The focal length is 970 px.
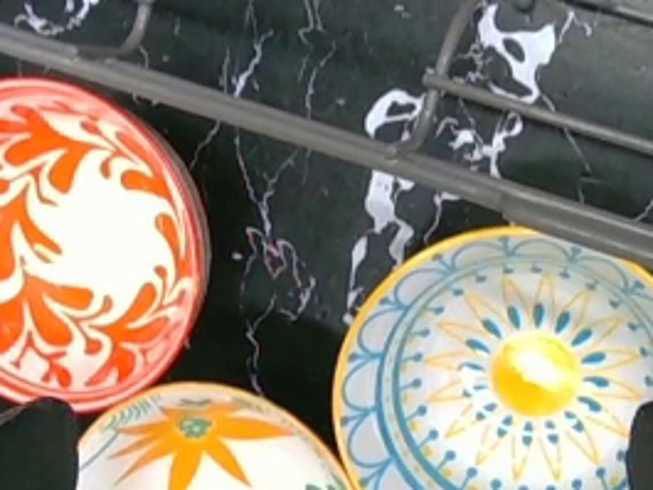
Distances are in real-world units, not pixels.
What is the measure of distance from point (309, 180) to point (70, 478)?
0.749ft

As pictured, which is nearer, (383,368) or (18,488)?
(18,488)

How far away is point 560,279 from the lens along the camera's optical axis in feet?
1.063

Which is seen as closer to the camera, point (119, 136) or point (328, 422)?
point (119, 136)

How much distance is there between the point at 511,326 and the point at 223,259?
0.116 meters

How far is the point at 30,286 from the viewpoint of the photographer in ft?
1.248

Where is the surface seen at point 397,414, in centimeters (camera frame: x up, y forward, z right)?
(-5.9, 33.1, 2.5)

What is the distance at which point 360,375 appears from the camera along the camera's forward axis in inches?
12.51

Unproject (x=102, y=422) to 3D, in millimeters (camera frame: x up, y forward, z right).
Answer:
(-63, 346, -79)

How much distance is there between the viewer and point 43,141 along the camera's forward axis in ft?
1.197

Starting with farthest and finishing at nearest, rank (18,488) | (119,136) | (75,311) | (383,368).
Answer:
(75,311)
(119,136)
(383,368)
(18,488)

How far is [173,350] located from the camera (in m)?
0.325

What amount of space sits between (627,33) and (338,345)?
0.508ft

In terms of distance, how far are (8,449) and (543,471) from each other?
0.803 ft

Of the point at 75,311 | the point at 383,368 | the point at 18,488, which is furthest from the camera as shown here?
the point at 75,311

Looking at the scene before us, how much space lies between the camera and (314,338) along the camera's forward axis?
37.7 cm

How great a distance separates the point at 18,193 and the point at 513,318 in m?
0.190

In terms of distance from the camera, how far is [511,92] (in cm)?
33.8

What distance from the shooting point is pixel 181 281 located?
358mm

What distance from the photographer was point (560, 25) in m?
0.329

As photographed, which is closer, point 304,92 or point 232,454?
point 304,92

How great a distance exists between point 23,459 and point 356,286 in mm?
244

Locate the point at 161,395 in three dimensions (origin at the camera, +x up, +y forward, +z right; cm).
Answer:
(-5.2, 33.8, -5.7)
